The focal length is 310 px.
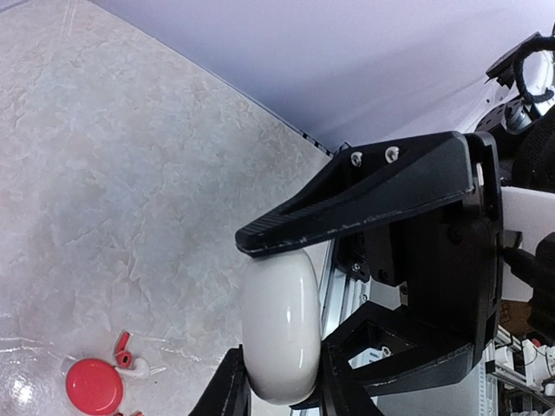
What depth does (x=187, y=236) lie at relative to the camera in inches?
12.82

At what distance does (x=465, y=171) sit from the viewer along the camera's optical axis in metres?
0.091

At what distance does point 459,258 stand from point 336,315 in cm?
30.0

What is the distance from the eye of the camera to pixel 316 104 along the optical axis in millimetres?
587

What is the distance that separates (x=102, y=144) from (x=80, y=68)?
15.3 cm

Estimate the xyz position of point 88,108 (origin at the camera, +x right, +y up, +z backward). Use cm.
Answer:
(-24.5, 12.9, -32.8)

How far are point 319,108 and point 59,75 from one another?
47.3cm

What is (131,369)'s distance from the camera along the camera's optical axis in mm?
219

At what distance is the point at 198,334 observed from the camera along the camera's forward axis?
274 mm

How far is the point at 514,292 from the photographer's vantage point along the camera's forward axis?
0.339 ft

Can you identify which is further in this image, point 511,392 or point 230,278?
point 511,392

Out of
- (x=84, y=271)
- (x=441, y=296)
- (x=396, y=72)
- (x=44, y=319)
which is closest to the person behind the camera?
(x=441, y=296)

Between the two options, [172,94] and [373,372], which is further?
[172,94]

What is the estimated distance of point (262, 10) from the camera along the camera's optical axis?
0.479 m

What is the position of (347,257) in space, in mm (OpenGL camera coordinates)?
(100, -72, -435)

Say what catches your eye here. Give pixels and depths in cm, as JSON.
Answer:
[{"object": "white earbud", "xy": [143, 367], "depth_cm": 22.4}, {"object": "red earbud", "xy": [122, 348], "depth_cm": 22.5}, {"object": "small rounded white charging case", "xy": [282, 329], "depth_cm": 7.7}]

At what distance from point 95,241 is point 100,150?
4.56 inches

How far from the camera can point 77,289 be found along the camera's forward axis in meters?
0.229
